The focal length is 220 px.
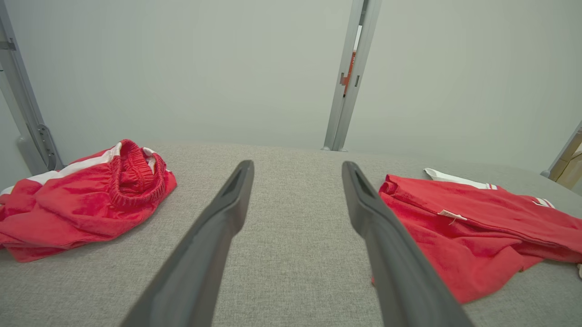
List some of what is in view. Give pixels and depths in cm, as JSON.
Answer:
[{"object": "shirt", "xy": [477, 231], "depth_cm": 27.2}, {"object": "shorts", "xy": [82, 195], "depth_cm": 23.9}]

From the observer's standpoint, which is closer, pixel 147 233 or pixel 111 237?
pixel 111 237

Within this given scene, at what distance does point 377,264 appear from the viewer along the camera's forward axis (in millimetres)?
69

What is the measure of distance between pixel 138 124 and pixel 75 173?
0.549 metres

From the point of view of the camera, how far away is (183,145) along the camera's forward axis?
1.455 ft

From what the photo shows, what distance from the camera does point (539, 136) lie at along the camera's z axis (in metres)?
0.830

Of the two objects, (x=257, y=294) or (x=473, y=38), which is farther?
(x=473, y=38)

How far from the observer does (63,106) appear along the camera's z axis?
27.47 inches

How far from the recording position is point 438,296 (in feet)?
0.171

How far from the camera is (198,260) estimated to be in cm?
6.1

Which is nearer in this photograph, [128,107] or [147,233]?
[147,233]

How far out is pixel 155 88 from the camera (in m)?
0.690

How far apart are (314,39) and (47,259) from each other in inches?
27.58

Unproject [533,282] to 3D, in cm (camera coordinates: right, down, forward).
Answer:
(28.7, 14.9, 24.3)

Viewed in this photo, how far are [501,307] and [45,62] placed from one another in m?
1.137

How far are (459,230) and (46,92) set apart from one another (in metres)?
1.113

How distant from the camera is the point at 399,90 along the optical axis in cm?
72.6

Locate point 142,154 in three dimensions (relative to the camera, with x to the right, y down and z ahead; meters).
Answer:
(-0.215, -0.003, 0.320)
